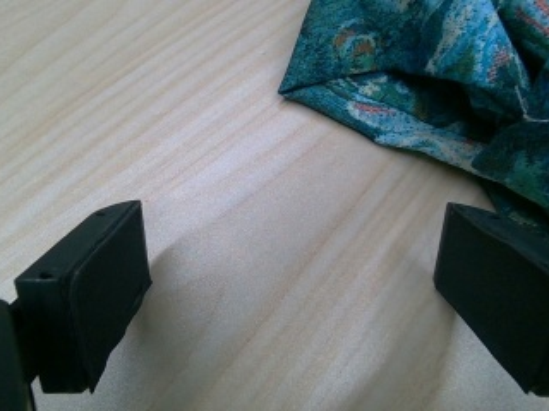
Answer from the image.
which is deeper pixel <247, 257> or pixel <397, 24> pixel <397, 24>
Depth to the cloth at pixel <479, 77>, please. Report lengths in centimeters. roughly 11.3 centimeters
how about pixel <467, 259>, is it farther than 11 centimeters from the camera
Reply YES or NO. NO
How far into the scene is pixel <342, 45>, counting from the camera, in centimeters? roughly 13.4 centimeters
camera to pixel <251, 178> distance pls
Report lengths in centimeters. roughly 11.9 centimeters
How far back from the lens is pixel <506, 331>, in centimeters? roughly 7.3 centimeters
